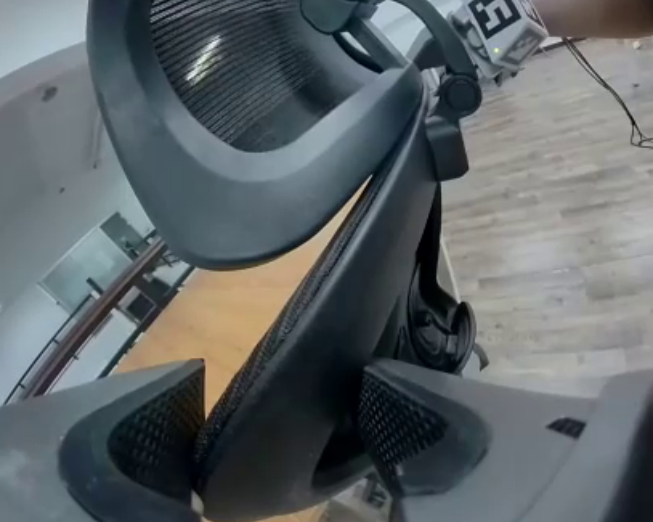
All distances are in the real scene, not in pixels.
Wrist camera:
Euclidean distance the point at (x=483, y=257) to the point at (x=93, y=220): 720 centimeters
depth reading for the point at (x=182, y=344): 68 centimeters
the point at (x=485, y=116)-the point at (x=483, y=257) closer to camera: the point at (x=483, y=257)
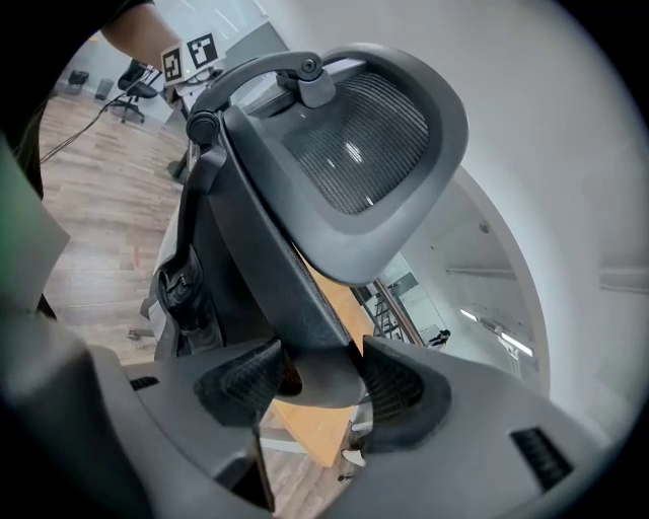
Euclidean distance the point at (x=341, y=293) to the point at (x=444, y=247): 489 centimeters
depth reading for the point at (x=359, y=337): 84 centimeters
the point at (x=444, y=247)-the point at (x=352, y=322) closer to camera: the point at (x=352, y=322)
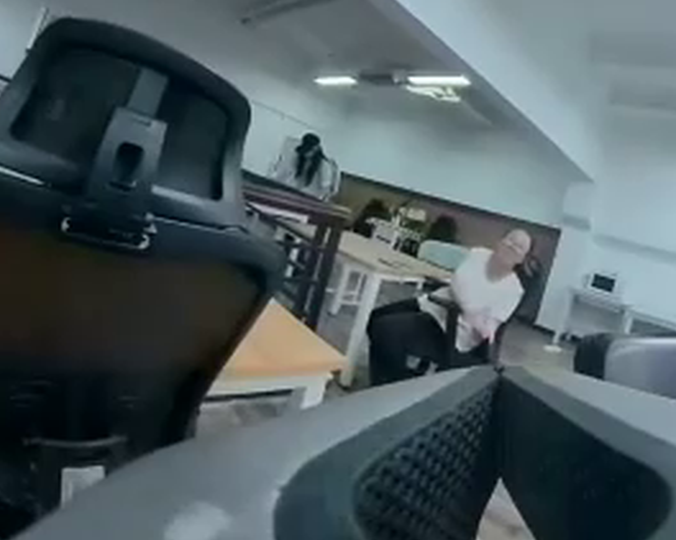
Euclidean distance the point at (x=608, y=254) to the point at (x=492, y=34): 310 centimeters
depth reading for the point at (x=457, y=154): 521 centimeters
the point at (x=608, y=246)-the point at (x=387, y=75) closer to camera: the point at (x=608, y=246)
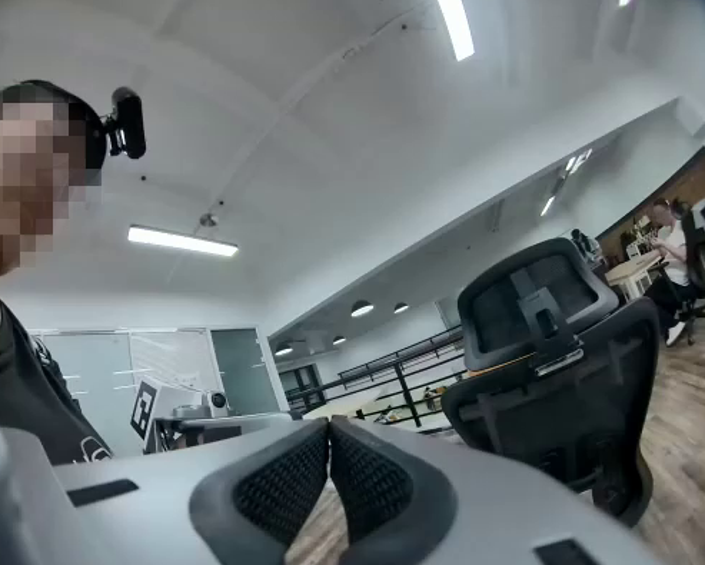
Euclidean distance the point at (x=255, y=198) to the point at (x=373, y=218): 171 centimeters
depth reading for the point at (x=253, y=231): 323 centimeters
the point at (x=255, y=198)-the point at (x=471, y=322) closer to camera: the point at (x=471, y=322)
